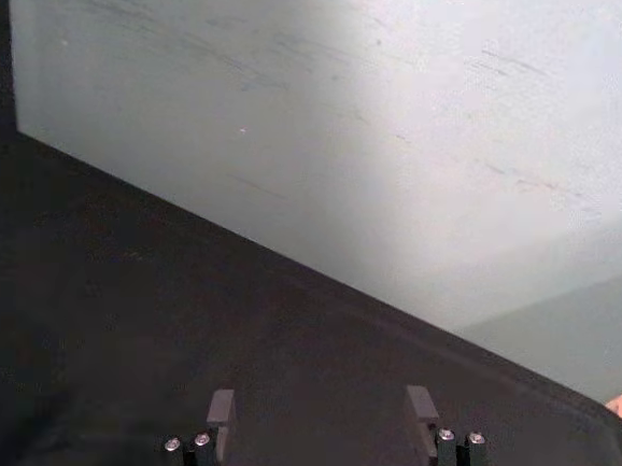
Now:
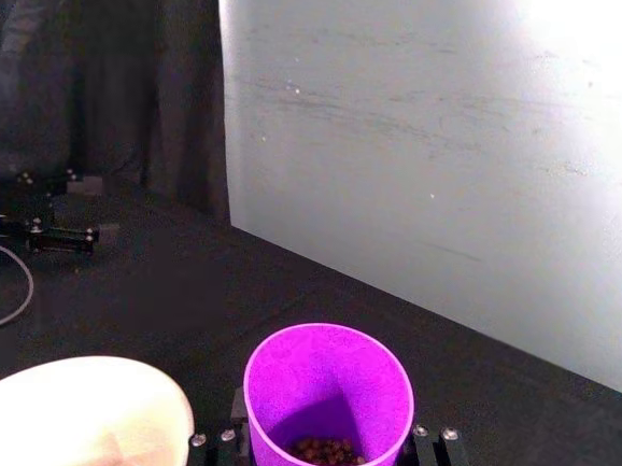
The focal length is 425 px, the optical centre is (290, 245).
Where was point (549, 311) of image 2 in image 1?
[333, 246]
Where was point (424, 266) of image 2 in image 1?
[230, 201]
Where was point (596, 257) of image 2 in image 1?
[371, 199]
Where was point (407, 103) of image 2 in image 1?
[223, 29]
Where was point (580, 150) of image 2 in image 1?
[367, 100]
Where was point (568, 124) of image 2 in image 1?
[360, 75]
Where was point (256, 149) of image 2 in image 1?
[55, 54]
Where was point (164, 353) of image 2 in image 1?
out of view
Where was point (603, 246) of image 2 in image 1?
[376, 190]
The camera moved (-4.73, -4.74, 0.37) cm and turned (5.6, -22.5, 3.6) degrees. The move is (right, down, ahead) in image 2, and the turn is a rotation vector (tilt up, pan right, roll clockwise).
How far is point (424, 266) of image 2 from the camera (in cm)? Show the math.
In image 1: (230, 201)
Lens distortion: small
Corrected for the turn = (230, 201) rotated by (-5.6, 22.5, -3.6) degrees = (398, 241)
Disparity in x = 398 - 424 = -26 px
Pixels from centre = 398 - 290 = 108 px
Depth = (focal length * move right - pixels from centre * move ahead) / disparity = (425 * (-4.73) - 108 * 0.37) / (-26) = (-2010.25 - 39.96) / (-26) = -2050.21 / (-26) = 78.9 cm
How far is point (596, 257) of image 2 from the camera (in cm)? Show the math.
In image 1: (371, 199)
Lens distortion: small
Corrected for the turn = (371, 199) rotated by (-5.6, 22.5, -3.6) degrees = (565, 225)
Disparity in y = 225 - 257 = -32 px
Pixels from centre = 225 - 245 = -20 px
Depth = (focal length * move down - pixels from centre * move ahead) / disparity = (425 * (-4.74) - (-20) * 0.37) / (-32) = (-2014.5 - (-7.4)) / (-32) = -2007.1 / (-32) = 62.7 cm
